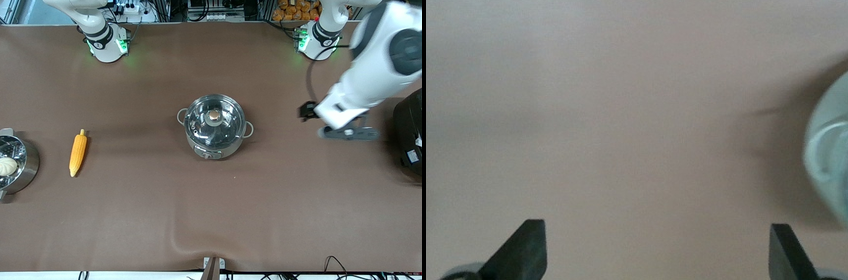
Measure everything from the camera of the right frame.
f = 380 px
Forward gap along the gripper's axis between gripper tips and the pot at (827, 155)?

Approx. 26.5 cm.

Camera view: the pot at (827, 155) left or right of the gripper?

Right.

